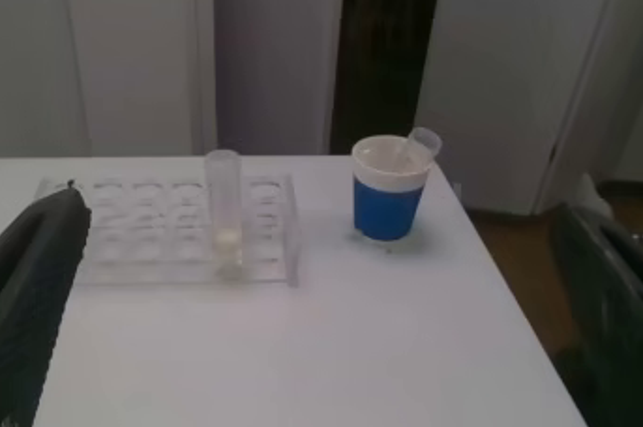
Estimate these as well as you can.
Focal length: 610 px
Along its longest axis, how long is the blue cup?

Around 9.9 cm.

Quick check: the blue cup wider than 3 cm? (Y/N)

Y.

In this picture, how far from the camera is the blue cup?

Around 58.9 cm.

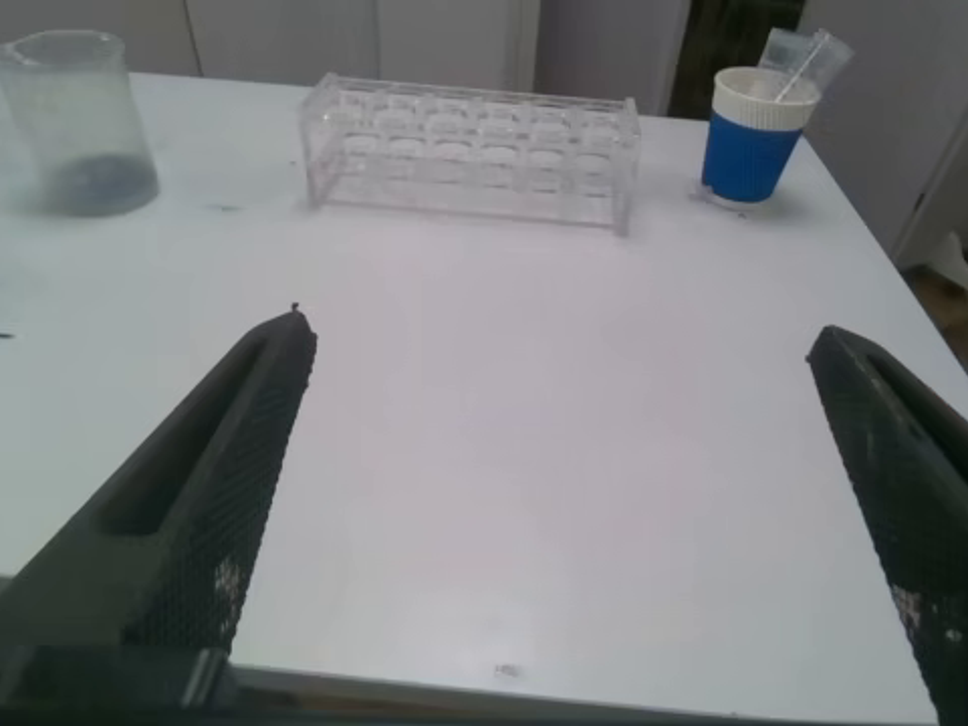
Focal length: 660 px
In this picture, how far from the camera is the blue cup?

Around 47.2 cm.

